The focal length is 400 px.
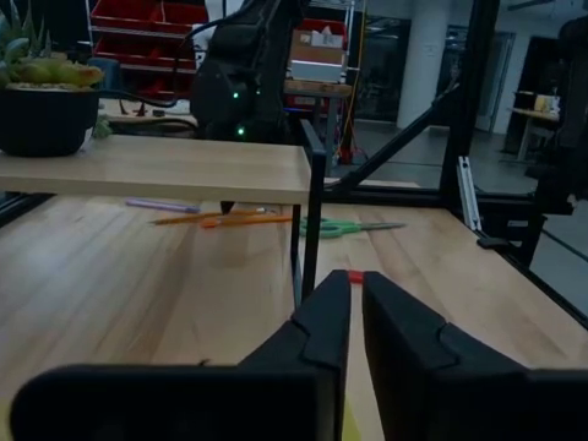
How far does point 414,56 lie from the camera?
14.885 feet

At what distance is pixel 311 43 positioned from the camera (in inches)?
99.26

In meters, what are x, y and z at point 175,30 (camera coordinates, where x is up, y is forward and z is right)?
(1.721, 3.670, -1.060)

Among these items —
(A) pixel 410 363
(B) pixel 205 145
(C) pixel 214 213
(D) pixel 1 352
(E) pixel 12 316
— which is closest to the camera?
(A) pixel 410 363

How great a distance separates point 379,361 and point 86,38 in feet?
15.035

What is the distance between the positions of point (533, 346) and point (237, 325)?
0.298m

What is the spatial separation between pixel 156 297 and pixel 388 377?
1.292ft

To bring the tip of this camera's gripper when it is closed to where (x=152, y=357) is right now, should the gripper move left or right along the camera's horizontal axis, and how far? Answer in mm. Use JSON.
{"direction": "left", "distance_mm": 139}

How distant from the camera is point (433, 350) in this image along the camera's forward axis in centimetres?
6.2

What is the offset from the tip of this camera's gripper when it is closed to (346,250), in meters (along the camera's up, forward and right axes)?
(-0.023, 0.458, 0.057)

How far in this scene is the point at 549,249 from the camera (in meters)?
2.754

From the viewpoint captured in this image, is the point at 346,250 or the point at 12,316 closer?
the point at 12,316

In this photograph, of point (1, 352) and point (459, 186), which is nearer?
point (1, 352)

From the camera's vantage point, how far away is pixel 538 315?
433 mm

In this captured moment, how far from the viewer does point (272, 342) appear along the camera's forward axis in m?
0.067

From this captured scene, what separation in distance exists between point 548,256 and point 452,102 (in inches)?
97.54

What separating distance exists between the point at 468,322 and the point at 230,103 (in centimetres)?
38.0

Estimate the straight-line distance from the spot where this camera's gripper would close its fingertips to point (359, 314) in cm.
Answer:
32.8

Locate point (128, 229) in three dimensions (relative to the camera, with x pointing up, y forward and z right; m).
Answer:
(-0.014, 0.594, -0.239)

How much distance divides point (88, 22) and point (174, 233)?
13.183 feet

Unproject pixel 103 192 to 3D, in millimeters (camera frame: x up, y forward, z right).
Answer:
(21, 317, -146)

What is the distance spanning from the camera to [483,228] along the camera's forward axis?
76.4cm

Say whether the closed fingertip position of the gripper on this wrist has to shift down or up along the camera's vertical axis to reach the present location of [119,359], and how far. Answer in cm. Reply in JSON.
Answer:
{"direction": "down", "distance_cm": 9.6}

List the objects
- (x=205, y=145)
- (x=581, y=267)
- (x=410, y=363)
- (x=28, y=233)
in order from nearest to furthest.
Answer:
1. (x=410, y=363)
2. (x=205, y=145)
3. (x=28, y=233)
4. (x=581, y=267)

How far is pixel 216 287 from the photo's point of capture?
18.01 inches

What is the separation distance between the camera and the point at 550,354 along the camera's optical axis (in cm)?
36.8

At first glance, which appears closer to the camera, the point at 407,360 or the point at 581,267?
the point at 407,360
